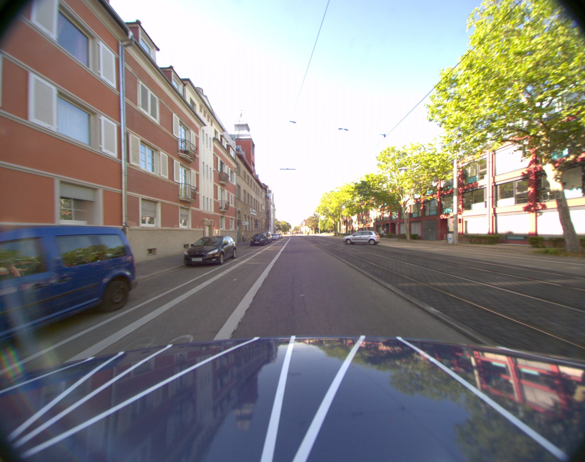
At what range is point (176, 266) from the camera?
10377 millimetres

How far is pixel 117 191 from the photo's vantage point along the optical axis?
9.45 m

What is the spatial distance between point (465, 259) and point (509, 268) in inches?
105

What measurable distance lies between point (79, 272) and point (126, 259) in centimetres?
93

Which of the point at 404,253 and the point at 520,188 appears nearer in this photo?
the point at 404,253

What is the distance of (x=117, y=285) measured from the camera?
4.53 meters

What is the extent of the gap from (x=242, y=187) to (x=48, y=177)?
25.9 metres

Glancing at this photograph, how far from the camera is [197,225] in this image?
17.2 meters

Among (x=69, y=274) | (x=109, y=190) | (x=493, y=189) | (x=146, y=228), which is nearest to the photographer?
(x=69, y=274)

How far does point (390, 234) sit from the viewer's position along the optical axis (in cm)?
4063

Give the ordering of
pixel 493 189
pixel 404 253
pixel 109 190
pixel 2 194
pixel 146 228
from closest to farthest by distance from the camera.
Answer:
pixel 2 194, pixel 109 190, pixel 146 228, pixel 404 253, pixel 493 189

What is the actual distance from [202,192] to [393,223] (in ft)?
127

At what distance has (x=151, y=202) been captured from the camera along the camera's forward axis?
38.4ft

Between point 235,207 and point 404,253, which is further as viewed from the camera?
point 235,207

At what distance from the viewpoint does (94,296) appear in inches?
152

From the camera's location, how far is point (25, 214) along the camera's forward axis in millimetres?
6239

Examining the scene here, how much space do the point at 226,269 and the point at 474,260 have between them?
12.7m

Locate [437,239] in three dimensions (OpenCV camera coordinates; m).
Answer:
(20.66, 0.94, 29.39)

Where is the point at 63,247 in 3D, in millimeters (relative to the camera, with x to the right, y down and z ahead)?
(-3942, 243, 3517)

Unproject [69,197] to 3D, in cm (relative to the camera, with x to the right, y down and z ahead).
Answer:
(-832, -135, 761)

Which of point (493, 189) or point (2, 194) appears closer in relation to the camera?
point (2, 194)

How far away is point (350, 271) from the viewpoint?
833cm

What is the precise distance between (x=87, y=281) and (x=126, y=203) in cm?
801
